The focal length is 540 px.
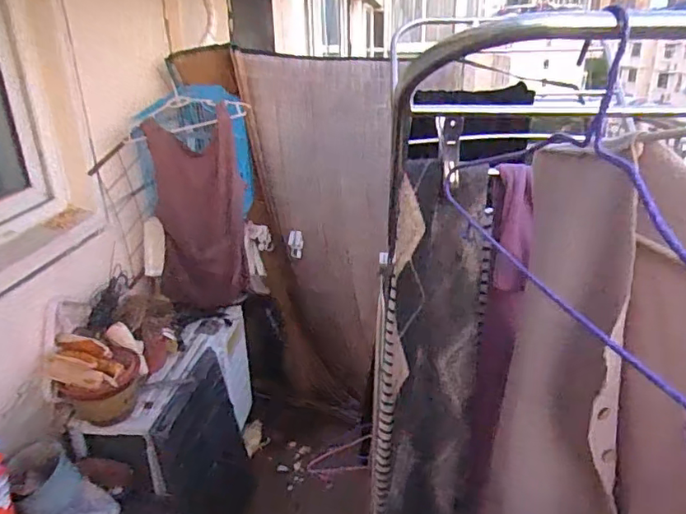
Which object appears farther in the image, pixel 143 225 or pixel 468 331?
pixel 143 225

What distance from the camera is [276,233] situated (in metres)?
2.054

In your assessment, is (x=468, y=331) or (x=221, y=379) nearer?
(x=468, y=331)

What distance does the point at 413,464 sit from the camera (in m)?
0.837

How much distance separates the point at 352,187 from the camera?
205.0cm

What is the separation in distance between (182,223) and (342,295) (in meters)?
0.685

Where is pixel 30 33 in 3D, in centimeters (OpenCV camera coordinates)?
(-79.2, -56.7, 137.7)

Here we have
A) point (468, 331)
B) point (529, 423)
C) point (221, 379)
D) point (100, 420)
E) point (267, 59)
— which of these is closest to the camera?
point (529, 423)

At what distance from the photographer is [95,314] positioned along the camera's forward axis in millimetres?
1551

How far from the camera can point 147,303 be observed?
1.513 meters

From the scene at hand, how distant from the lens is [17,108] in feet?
4.491

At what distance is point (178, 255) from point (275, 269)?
0.504m

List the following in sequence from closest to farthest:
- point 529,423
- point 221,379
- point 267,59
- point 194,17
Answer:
1. point 529,423
2. point 221,379
3. point 267,59
4. point 194,17

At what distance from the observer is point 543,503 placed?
653 millimetres

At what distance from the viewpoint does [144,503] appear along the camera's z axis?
1.346m

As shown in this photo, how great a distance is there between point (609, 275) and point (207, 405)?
1.312 meters

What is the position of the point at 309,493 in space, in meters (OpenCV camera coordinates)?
(-0.110, 0.768, 1.760)

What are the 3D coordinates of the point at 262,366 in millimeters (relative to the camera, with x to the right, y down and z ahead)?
(-336, 456, 2258)

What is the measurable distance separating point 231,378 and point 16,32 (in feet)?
3.867

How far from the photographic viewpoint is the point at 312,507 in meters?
1.738

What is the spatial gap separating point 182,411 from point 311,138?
1.040 metres

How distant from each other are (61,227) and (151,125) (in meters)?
0.381

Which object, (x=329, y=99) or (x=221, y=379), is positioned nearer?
(x=221, y=379)
